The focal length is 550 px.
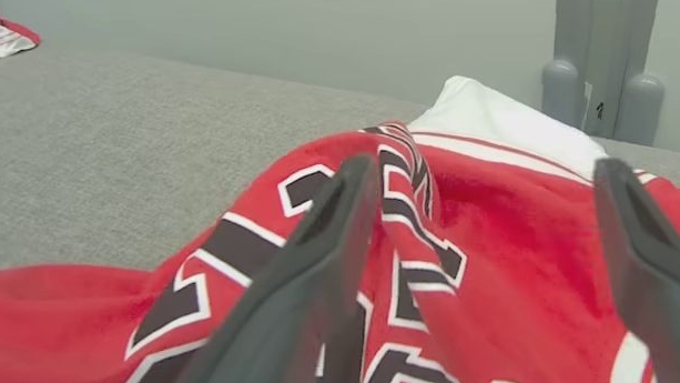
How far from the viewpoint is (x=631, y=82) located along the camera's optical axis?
51.2cm

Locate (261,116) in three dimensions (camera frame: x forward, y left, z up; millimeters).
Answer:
(355, 47, 47)

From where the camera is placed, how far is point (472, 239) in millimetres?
229

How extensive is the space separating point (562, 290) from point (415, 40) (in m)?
0.462

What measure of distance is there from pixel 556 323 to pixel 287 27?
583 millimetres

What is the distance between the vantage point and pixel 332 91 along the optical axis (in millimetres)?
386

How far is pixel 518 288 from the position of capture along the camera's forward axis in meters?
0.206

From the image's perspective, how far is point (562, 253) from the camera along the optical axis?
21.4cm

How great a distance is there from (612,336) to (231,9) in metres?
0.652

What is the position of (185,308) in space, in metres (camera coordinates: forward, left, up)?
(0.184, 0.045, -0.035)

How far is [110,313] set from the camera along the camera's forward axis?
0.202 metres

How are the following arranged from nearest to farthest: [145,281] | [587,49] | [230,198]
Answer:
[145,281] < [230,198] < [587,49]

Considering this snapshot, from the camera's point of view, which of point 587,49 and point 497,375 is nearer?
point 497,375

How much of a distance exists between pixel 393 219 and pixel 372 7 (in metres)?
0.493

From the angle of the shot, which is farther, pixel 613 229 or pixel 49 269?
pixel 49 269

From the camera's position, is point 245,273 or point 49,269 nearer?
point 245,273

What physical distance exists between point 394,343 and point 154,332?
7.1 cm

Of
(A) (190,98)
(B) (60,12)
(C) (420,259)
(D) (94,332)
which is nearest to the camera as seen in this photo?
(C) (420,259)

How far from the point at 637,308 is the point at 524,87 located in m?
0.556

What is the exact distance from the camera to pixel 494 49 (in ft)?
1.892

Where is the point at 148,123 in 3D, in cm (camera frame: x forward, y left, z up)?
(35.9, 11.3, 4.2)

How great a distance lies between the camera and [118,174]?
32.4cm

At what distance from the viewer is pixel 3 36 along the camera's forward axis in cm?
48.7
